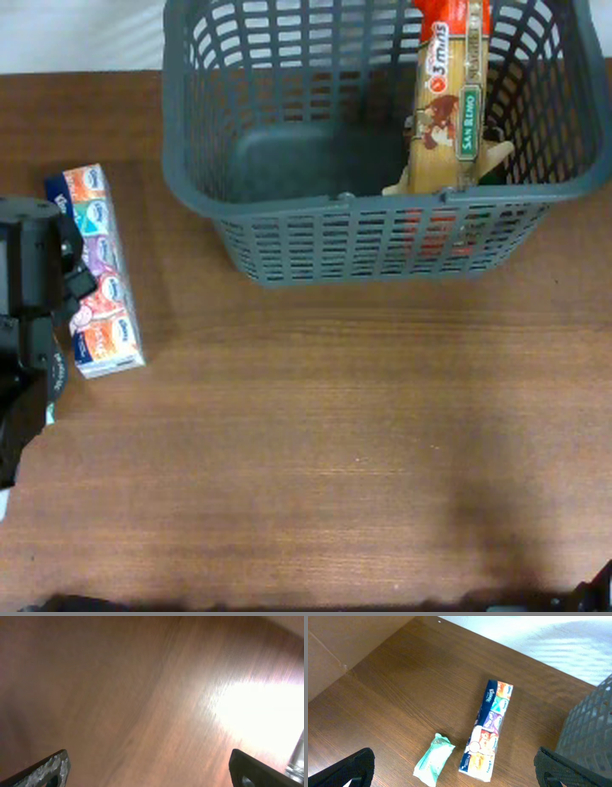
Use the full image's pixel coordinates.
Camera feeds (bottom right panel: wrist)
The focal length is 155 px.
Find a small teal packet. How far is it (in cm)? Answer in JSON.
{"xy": [434, 758], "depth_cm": 37.1}
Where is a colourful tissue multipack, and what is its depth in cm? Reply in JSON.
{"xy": [487, 732], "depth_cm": 37.9}
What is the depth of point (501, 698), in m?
0.425
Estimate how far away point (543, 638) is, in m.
0.493
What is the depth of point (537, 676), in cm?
53.4
